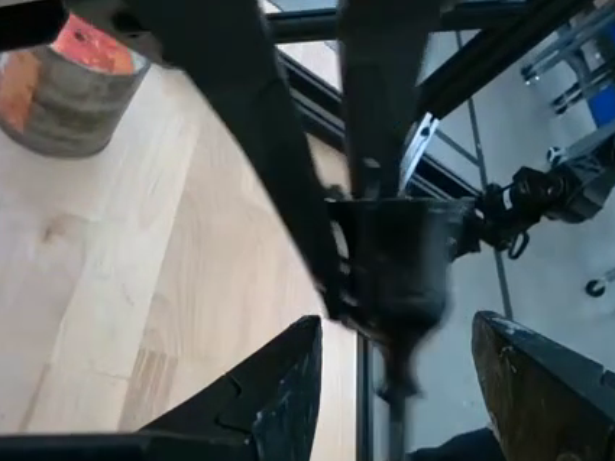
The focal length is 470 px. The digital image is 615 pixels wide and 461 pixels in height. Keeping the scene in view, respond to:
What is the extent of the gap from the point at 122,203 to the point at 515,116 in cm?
377.9

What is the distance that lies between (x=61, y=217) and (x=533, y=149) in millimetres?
3710

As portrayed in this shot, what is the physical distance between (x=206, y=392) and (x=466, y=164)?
2964 mm

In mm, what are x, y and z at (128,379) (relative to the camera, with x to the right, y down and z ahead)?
(-110, 93, 298)

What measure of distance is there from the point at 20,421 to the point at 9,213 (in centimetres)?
12.5

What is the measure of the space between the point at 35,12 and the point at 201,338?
0.257 m

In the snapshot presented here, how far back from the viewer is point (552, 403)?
0.068 metres

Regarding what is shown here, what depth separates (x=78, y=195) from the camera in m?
0.338

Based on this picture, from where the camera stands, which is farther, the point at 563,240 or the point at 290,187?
the point at 563,240

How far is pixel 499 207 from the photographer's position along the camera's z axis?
0.643m

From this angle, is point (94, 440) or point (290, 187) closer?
point (94, 440)

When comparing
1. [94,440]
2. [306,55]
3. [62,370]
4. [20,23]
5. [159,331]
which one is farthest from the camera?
[306,55]

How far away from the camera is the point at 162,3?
0.076 metres

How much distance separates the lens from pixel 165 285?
342mm

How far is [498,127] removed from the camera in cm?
324.5

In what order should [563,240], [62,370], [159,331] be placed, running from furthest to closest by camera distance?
1. [563,240]
2. [159,331]
3. [62,370]

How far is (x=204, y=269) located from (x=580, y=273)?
10.855 ft

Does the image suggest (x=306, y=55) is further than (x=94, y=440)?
Yes

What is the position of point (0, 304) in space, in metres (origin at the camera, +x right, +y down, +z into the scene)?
(-0.173, 0.042, 0.279)

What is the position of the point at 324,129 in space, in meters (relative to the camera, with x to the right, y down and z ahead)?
(0.020, -0.110, 0.517)

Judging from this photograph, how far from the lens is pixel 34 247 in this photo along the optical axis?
304 mm

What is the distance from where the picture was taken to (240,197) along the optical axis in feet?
1.385

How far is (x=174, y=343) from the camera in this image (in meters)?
0.325
